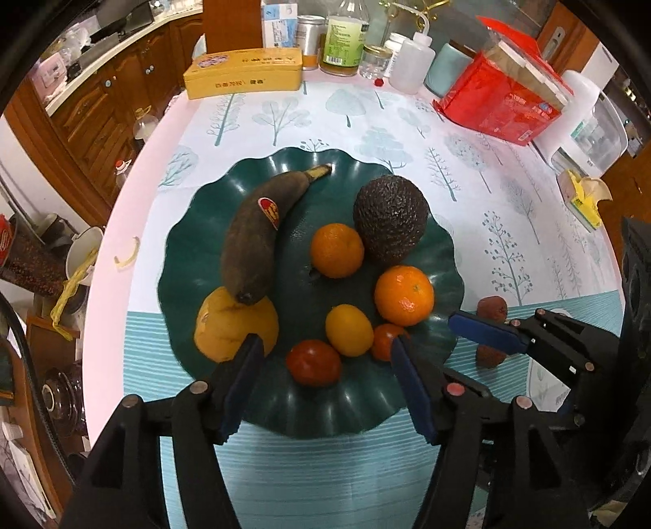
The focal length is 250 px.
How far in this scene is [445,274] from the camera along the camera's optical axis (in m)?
0.197

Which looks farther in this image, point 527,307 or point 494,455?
point 527,307

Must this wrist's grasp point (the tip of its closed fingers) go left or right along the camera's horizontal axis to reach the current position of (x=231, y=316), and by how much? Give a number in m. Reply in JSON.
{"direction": "left", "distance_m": 0.050}

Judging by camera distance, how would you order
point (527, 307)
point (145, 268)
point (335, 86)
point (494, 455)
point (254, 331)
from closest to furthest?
point (494, 455) < point (254, 331) < point (145, 268) < point (527, 307) < point (335, 86)

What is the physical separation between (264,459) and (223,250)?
0.496 feet

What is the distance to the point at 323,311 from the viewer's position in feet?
0.611

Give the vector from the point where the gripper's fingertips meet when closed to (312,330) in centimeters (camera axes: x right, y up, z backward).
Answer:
(-0.9, -0.5, -5.0)

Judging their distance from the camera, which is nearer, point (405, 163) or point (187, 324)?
point (187, 324)

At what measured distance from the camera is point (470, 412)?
0.205 ft

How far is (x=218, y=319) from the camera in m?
0.127

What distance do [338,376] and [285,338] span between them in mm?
47

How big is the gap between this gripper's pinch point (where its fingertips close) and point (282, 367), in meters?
0.052

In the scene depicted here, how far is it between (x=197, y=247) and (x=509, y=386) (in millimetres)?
322

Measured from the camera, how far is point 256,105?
0.912ft

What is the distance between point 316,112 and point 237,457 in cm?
38.4

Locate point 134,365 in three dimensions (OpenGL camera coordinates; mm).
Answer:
(-156, -74, -153)

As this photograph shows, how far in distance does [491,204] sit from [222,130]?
1.177ft

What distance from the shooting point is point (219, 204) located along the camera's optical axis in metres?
0.192

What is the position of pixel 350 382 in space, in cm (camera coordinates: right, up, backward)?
(1.9, -7.6, -16.7)

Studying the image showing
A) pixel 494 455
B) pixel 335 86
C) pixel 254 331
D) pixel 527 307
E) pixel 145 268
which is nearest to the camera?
pixel 494 455

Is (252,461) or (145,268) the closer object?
(252,461)

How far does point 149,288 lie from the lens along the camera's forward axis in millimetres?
177

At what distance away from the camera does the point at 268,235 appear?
0.498 feet

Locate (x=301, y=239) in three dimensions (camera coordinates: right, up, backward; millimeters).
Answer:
(-19, 30, -204)

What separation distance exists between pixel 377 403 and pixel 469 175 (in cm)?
31.0

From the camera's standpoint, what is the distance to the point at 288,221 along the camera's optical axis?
20.7 centimetres

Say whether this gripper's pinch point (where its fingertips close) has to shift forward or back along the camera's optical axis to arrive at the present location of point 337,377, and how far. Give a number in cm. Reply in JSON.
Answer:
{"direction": "forward", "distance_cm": 2.7}
